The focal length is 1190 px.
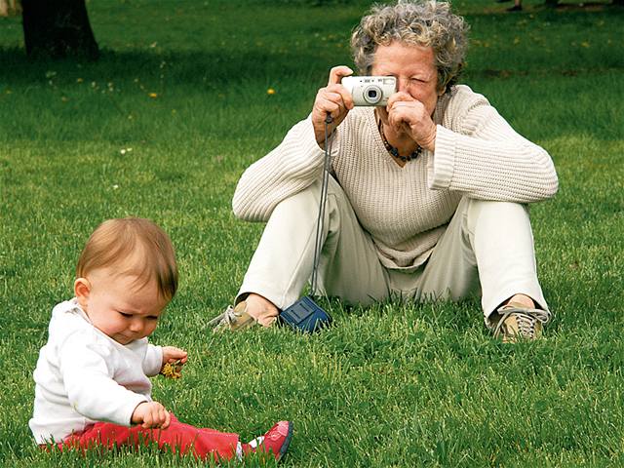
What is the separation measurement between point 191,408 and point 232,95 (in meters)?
7.83

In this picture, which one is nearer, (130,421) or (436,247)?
(130,421)

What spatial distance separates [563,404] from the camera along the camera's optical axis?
10.9 ft

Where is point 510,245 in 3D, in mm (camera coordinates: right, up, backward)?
(675, -38, -4031)

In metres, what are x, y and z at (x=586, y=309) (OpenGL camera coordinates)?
(1.02, -0.28, -4.41)

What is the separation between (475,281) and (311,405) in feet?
4.04

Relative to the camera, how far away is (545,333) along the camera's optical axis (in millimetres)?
4027

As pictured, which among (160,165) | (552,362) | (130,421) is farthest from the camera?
(160,165)

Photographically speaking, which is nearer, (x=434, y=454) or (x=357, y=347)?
(x=434, y=454)

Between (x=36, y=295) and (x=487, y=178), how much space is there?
195 cm

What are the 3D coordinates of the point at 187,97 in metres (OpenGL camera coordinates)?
(-1.15, 1.27, -10.95)

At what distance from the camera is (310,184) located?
167 inches

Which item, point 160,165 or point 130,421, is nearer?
point 130,421

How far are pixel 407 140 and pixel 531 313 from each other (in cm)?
80

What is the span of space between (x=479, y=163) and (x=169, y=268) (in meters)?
1.56

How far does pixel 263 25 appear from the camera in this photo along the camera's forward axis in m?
21.1

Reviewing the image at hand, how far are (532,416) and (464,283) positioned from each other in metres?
1.22

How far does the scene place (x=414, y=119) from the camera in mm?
3982

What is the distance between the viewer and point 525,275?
4.00 metres

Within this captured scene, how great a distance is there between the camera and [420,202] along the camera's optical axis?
14.1 ft

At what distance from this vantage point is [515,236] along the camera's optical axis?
13.3 ft

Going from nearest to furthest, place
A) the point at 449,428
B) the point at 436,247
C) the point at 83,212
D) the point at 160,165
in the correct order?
1. the point at 449,428
2. the point at 436,247
3. the point at 83,212
4. the point at 160,165

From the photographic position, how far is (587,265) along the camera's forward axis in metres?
5.22
